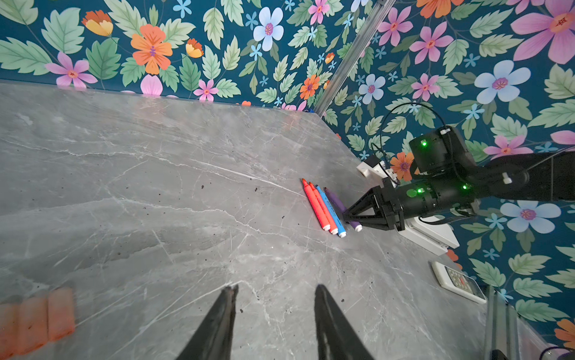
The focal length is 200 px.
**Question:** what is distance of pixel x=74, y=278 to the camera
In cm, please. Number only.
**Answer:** 19.8

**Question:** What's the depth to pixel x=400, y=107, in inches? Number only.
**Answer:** 24.9

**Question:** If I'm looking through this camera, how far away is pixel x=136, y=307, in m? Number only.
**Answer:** 0.204

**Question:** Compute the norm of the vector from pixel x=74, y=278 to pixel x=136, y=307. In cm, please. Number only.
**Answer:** 6.5

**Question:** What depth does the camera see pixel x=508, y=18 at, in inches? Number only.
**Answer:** 17.8

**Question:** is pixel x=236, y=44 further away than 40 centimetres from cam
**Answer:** Yes.

